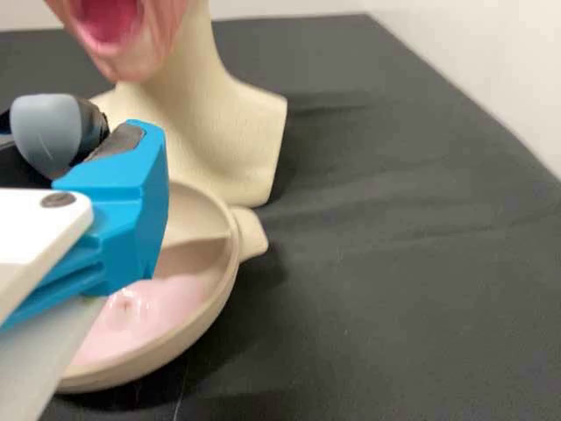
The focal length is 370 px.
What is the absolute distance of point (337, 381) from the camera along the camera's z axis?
226 mm

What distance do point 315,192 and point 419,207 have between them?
9.6 cm

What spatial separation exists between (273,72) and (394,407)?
520 millimetres

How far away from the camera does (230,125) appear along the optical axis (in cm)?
33.9

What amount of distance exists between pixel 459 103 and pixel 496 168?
0.488 feet

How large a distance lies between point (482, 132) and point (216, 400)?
39.4 centimetres

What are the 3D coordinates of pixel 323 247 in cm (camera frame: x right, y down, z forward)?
(3.1, 3.5, 30.7)

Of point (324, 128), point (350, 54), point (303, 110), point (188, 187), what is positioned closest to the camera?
point (188, 187)

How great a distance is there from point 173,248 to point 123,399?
9.2 cm

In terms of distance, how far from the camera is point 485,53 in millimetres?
468

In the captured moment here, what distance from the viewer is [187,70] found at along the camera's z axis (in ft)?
1.03

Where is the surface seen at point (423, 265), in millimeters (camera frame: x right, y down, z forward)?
(106, 46, 290)

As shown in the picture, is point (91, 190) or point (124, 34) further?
point (124, 34)

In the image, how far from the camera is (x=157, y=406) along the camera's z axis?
21.7 cm

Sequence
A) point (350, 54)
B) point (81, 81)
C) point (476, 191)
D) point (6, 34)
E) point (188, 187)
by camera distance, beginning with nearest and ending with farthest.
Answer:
point (188, 187), point (476, 191), point (81, 81), point (350, 54), point (6, 34)

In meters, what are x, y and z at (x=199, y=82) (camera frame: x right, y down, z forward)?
(-0.074, -0.105, 0.322)

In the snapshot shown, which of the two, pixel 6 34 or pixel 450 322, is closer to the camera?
pixel 450 322

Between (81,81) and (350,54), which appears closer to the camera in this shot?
(81,81)

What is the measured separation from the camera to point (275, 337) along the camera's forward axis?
24.8 cm

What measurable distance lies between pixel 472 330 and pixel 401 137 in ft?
0.81

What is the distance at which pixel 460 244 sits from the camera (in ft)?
1.00

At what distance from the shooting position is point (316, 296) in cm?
27.1

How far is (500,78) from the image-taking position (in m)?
0.44
